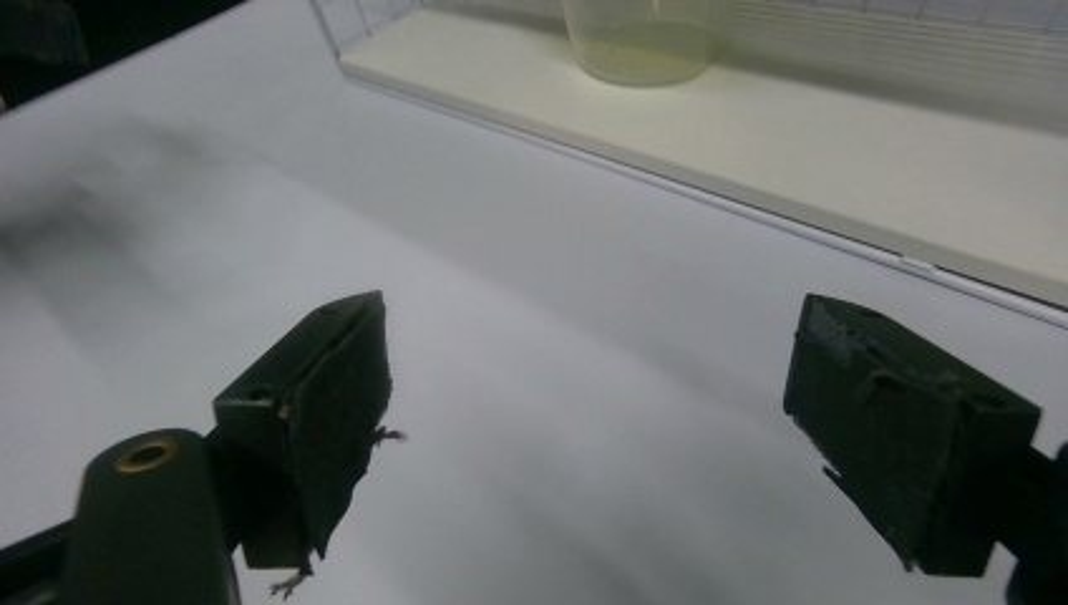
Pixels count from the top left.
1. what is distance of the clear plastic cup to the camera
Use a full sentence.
Looking through the camera, the clear plastic cup is about 26.3cm away.
